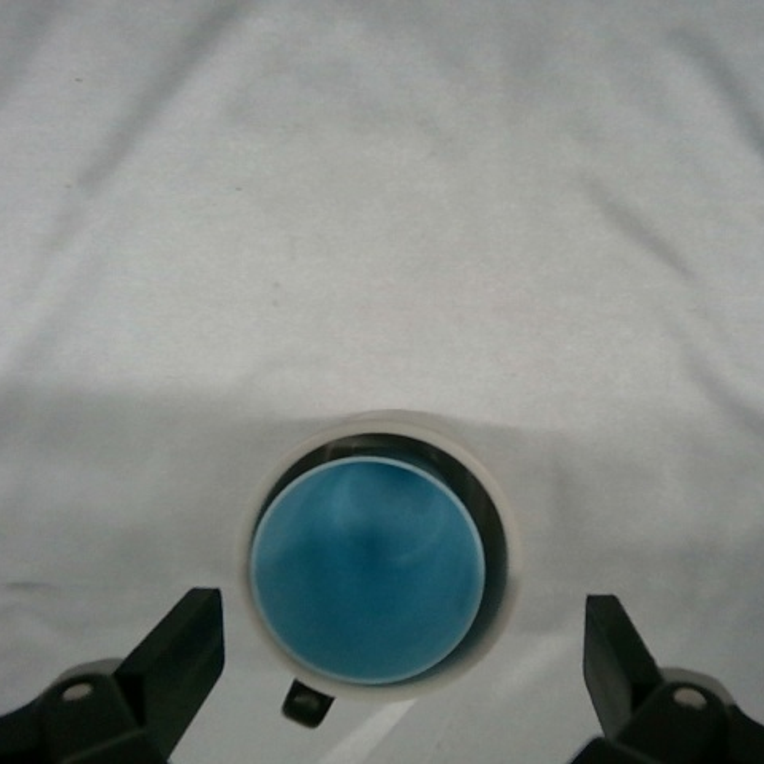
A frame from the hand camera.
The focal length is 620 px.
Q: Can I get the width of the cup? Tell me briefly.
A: The cup is roughly 8.9cm across.
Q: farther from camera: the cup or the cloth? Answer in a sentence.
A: Of the cup and the cloth, the more distant from the viewpoint is the cloth.
